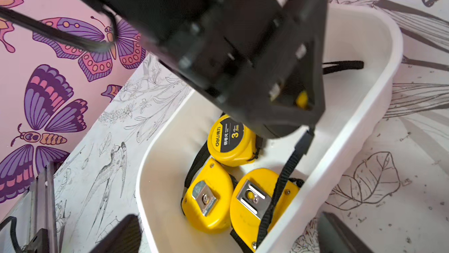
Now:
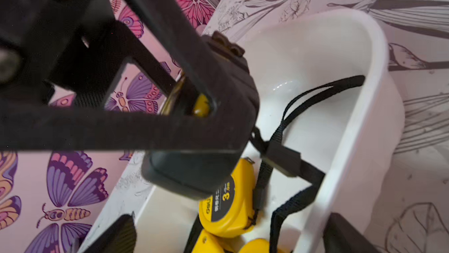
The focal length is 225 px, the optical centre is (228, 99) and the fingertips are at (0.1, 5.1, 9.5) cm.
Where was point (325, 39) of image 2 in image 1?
[353, 30]
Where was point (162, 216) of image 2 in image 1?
[171, 144]
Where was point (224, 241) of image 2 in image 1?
[226, 168]
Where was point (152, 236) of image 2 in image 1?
[160, 159]
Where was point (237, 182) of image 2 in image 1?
[246, 126]
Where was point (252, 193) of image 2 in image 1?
[256, 136]
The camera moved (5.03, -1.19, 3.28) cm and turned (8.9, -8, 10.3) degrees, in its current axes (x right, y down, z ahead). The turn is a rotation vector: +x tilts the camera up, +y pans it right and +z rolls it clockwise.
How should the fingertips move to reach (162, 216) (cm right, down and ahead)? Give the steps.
In image 1: (171, 144)
Lens distortion: small
With the camera's turn undone = (171, 144) rotated by (-8.9, 8, -10.3) degrees = (214, 187)
Shift in x = 214 - 162 = 52 px
Pixels from centre = 214 - 228 = -14 px
Depth = (focal length × move right - pixels from centre × move ahead) / shift = (225 × 5.03 - (-14) × 3.28) / 52 = (1131.75 - (-45.92)) / 52 = 1177.67 / 52 = 22.6 cm
Right of the camera ≈ -6.7 cm
Down from the camera ≈ 11.0 cm
Offset = (right, down, depth) - fingertips = (-6.7, 11.0, 22.6) - (0.1, 5.1, 9.5) = (-6.8, 5.9, 13.1) cm
Would closing now pinch that exact spot? no
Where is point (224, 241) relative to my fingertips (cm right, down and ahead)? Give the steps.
In image 1: (226, 168)
Lens distortion: small
With the camera's turn undone = (226, 168) rotated by (-8.9, 8, -10.3) degrees = (275, 206)
Shift in x = 275 - 224 = 51 px
Pixels from centre = 275 - 228 = 47 px
Depth = (focal length × move right - pixels from centre × move ahead) / shift = (225 × 5.03 - 47 × 3.28) / 51 = (1131.75 - 154.16) / 51 = 977.59 / 51 = 19.2 cm
Right of the camera ≈ -0.4 cm
Down from the camera ≈ 11.4 cm
Offset = (right, down, depth) - fingertips = (-0.4, 11.4, 19.2) - (0.1, 5.1, 9.5) = (-0.5, 6.3, 9.7) cm
Would closing now pinch that exact spot? no
